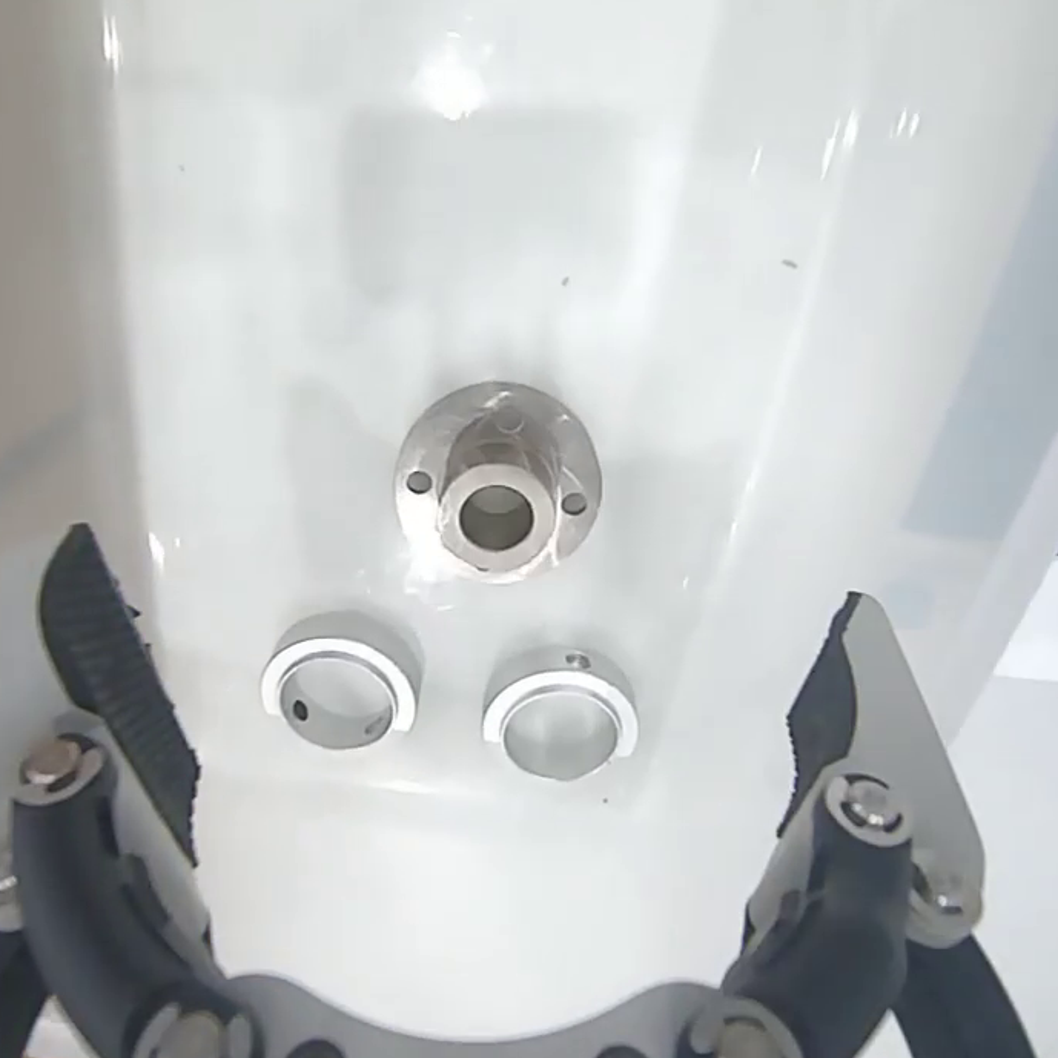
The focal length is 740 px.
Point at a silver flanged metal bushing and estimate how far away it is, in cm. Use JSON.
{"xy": [496, 469], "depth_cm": 18.0}
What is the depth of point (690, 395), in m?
0.194
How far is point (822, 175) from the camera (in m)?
0.167
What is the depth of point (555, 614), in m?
0.227
